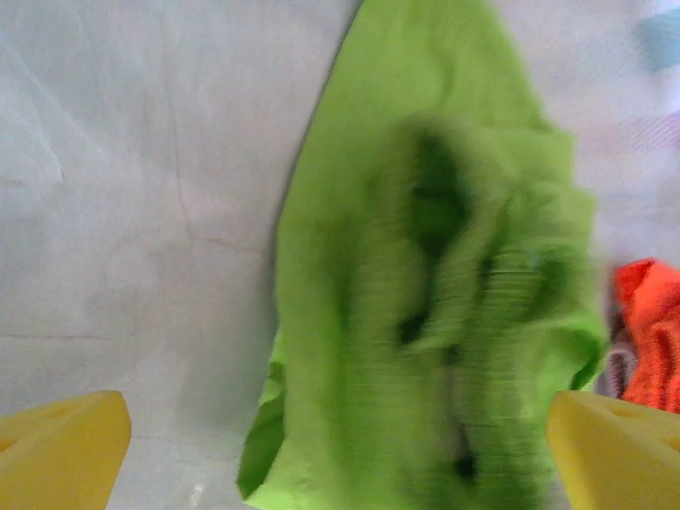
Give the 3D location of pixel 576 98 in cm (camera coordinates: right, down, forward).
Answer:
(23.7, -15.4, 40.3)

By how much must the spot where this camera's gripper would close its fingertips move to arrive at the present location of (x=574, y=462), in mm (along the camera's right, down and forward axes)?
(48, 7, -8)

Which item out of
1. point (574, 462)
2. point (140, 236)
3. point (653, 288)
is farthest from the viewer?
point (653, 288)

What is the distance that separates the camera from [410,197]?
0.20m

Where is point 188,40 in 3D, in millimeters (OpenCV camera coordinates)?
(-59, -87, 167)

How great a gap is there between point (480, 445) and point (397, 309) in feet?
0.22

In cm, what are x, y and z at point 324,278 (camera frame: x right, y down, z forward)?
(-0.4, 1.1, 19.6)

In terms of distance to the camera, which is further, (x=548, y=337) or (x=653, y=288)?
(x=653, y=288)

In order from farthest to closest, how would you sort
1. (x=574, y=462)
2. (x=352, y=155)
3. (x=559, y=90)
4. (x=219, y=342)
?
(x=559, y=90) > (x=352, y=155) > (x=219, y=342) > (x=574, y=462)

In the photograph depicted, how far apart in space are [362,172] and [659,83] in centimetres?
58.3

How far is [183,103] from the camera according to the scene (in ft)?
0.54

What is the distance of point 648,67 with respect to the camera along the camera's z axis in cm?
54.1

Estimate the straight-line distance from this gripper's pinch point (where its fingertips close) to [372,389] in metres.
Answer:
0.09

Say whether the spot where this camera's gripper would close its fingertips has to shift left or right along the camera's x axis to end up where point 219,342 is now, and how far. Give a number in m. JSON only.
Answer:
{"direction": "left", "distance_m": 0.049}

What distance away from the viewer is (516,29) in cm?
32.9

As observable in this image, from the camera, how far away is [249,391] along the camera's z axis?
7.32 inches

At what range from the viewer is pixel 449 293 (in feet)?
0.61

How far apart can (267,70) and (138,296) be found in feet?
0.37

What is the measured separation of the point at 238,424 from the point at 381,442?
0.06 m

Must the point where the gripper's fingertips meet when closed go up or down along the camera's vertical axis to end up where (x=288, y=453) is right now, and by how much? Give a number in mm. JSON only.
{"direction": "down", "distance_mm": 41}

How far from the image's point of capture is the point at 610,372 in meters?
0.44

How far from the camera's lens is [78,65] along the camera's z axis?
0.14 m

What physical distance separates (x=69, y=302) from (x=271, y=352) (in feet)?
0.27

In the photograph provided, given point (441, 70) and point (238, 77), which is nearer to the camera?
point (238, 77)

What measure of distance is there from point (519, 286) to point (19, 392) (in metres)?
0.19

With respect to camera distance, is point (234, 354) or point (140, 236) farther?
point (234, 354)

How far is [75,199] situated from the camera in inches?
5.64
